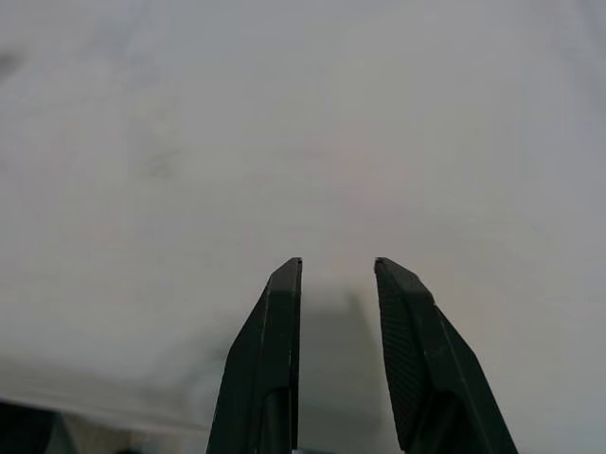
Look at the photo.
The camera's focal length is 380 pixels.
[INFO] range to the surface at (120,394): 18 centimetres.
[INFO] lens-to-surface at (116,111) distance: 24 centimetres.
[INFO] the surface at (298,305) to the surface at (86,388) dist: 15 centimetres.
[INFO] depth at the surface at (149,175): 21 centimetres.
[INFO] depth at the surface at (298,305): 8 centimetres.
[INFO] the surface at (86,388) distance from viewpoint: 18 centimetres.
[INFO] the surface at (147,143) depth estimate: 22 centimetres.
